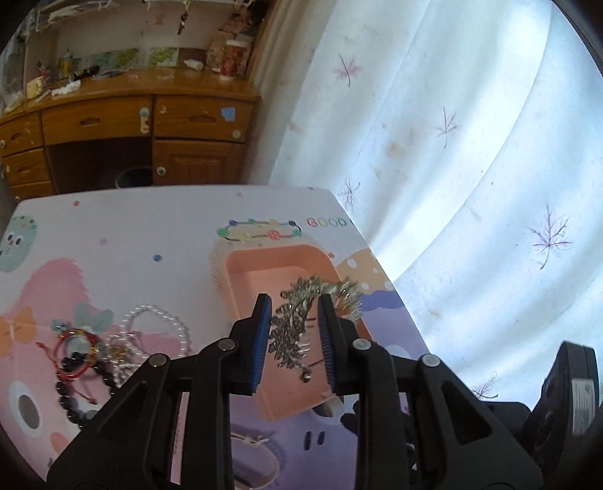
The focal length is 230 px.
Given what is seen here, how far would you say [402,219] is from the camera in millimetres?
365

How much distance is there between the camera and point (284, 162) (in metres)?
0.52

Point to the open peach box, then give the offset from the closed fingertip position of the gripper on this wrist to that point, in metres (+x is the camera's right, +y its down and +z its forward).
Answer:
[263, 271], offset (-0.040, 0.011, 0.167)

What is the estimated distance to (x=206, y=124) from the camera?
2.264ft

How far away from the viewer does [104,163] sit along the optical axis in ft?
2.04

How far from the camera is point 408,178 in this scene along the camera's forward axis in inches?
12.97

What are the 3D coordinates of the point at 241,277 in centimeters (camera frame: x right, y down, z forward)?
(-6.7, 5.1, 28.0)

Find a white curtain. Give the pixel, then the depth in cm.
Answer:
[452,150], 27.6 cm

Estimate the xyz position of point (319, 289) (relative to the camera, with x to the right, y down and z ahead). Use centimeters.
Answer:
(1.5, 3.4, 14.6)

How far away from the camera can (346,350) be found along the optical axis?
76 mm

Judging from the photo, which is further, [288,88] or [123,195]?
[288,88]

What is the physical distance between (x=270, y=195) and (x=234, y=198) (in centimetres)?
6.8

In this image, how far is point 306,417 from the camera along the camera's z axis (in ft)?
0.62

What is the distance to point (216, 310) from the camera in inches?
9.58

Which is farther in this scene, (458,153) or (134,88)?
(134,88)

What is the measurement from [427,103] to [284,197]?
0.30 meters

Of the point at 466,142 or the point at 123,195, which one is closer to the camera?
the point at 466,142

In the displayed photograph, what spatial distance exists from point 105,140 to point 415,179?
0.93m

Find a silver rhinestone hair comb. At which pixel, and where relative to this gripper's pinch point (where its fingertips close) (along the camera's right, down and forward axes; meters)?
[301, 316], offset (0.004, 0.014, 0.007)

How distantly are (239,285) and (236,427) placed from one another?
16.7 centimetres
